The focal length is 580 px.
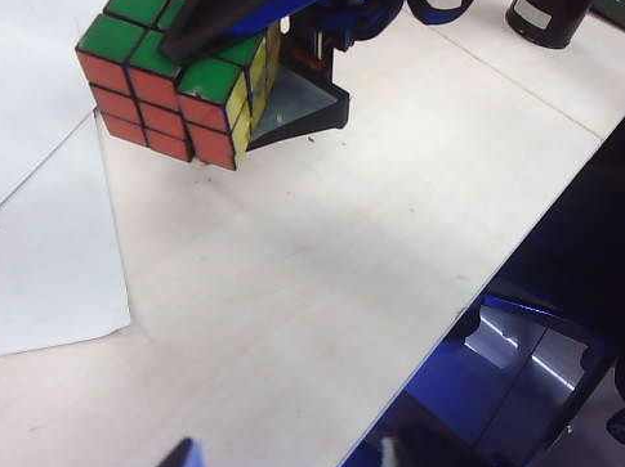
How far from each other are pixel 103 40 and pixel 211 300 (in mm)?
135

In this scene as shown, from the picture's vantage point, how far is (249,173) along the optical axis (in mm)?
362

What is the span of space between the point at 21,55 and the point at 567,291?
760 millimetres

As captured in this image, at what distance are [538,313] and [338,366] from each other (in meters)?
0.768

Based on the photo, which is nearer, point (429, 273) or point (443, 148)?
point (429, 273)

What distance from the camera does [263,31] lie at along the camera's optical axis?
227 millimetres

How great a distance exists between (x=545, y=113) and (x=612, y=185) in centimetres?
30.6

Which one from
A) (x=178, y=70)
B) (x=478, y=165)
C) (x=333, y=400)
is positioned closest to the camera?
(x=178, y=70)

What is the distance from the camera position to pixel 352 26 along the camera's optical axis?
27.6cm

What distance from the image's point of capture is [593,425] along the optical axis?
1.204 metres

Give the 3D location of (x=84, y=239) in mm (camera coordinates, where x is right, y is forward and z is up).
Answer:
(-114, 302, -3)

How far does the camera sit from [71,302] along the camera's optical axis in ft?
0.910

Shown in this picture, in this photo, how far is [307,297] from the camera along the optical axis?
312 mm

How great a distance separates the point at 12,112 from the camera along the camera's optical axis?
345mm

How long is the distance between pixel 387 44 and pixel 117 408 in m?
0.380

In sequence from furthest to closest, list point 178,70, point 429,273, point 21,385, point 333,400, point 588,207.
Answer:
point 588,207, point 429,273, point 333,400, point 21,385, point 178,70

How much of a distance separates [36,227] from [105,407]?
4.05 inches

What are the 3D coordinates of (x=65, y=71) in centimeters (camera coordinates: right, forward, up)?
(-15.6, 37.9, 10.3)

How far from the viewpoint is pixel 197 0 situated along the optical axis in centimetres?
20.9

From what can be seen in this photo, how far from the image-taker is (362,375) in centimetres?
29.0

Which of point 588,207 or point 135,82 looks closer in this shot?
point 135,82

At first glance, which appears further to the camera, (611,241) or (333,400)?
(611,241)

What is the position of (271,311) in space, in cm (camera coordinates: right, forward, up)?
(-2.1, 30.1, -4.0)
